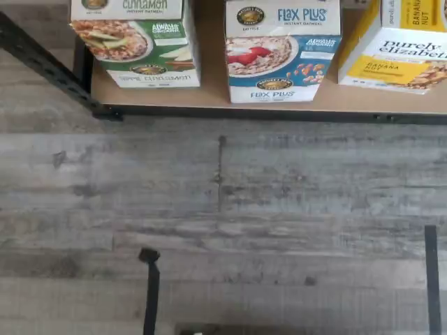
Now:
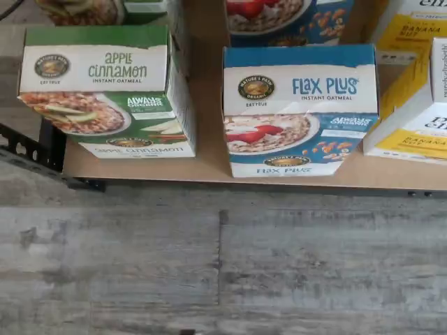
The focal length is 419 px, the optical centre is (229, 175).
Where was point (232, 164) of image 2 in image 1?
[230, 87]
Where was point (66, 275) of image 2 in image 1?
[93, 189]
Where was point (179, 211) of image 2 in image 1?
[185, 136]
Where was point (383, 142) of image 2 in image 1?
[351, 69]
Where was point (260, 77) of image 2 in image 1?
[253, 8]
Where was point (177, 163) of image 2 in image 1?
[184, 92]
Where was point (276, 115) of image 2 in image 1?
[265, 37]
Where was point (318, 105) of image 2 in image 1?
[297, 29]
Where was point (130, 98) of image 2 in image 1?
[154, 25]
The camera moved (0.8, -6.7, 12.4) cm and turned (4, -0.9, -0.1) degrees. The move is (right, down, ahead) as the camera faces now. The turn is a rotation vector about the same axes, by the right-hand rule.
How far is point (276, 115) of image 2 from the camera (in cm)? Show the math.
Same point in image 1: (265, 37)
Lens distortion: small
Without the rotation = (265, 37) rotated by (-4, 0.9, 0.1) degrees = (271, 69)
Shift in y = 69 − 115 = -46 px
Pixels from centre = 69 − 175 = -106 px
Depth = (focal length × move down − pixels from centre × move ahead) / shift = (419 × (-6.7) − (-106) × 12.4) / (-46) = (-2807.3 − (-1314.4)) / (-46) = -1492.9 / (-46) = 32.5 cm
